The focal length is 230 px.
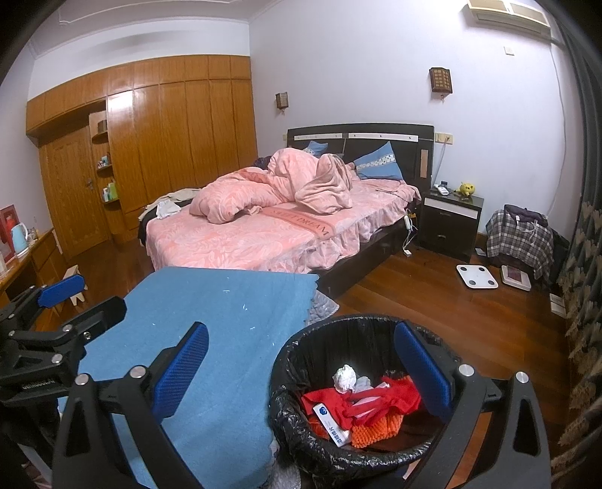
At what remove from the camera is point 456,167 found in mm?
1600

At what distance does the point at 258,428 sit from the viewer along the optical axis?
0.281 metres

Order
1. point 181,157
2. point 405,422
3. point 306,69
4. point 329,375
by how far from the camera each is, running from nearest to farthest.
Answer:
point 405,422
point 329,375
point 306,69
point 181,157

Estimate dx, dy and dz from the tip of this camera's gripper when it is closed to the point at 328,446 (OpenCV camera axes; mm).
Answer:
(34, 207, 92)

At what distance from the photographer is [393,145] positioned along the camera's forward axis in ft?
6.309

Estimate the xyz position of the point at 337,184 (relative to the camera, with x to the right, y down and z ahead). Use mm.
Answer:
(211, -424, 1294)

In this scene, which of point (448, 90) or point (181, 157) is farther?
point (181, 157)

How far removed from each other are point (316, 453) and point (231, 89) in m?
4.092

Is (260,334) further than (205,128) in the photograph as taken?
No

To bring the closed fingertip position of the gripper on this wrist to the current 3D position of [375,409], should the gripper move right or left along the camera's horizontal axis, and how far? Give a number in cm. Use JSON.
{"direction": "right", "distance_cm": 13.7}

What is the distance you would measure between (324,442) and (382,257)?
4.988 ft

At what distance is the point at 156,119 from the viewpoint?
228.1cm

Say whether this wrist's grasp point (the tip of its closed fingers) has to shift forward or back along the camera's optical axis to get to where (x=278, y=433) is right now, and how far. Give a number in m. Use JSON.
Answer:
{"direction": "forward", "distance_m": 0.138}

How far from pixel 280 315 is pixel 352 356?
0.188 meters

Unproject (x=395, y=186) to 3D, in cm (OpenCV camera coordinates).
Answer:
(79.3, -59.7, 177.3)

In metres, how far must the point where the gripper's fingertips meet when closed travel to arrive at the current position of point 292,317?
0.400

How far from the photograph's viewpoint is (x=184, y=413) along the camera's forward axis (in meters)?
0.293

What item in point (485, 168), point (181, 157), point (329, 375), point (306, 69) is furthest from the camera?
point (181, 157)

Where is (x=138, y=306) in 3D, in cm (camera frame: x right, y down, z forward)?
(-48.8, 14.9, 56.0)

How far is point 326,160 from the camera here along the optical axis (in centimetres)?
122.0

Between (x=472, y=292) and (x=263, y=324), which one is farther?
(x=472, y=292)

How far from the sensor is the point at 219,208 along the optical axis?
1196 millimetres

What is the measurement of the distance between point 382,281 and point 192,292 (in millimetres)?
1195

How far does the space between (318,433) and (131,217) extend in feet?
10.997

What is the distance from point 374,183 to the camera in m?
1.826

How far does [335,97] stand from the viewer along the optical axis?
86.66 inches

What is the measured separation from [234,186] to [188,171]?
89.13 inches
